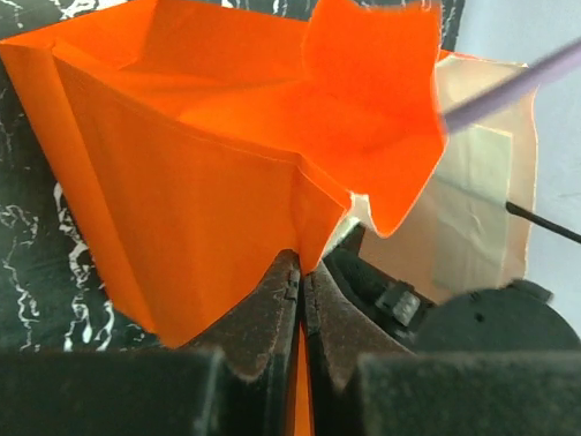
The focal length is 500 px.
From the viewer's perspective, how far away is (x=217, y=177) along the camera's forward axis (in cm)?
17.1

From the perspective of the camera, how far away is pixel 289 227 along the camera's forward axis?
157 millimetres

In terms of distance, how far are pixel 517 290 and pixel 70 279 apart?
0.31m

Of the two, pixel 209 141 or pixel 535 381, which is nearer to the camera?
pixel 535 381

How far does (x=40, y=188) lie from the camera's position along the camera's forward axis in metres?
0.33

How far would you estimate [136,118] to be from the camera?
18.9cm

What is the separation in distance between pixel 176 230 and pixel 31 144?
0.554 ft

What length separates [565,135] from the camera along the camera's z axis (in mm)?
628

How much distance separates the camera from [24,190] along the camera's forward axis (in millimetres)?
318

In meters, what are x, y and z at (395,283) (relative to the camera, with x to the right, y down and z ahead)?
(0.051, 0.031, 0.238)

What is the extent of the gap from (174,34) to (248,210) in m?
0.16

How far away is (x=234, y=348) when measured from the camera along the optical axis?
79 millimetres

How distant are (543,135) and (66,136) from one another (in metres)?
0.61

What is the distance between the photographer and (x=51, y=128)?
0.769 ft

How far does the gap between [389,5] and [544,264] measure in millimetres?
415

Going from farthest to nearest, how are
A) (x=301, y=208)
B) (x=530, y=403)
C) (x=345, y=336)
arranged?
(x=301, y=208)
(x=345, y=336)
(x=530, y=403)

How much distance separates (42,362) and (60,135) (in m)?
0.22

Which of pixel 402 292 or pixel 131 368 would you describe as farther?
pixel 402 292

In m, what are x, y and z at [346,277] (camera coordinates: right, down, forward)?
(0.027, 0.029, 0.243)

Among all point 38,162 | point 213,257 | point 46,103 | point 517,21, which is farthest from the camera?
point 517,21

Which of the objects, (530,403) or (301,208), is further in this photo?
(301,208)

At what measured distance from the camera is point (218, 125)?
0.550 feet

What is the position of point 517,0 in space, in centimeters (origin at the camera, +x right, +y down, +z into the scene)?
(30.2, -28.9, 63.9)
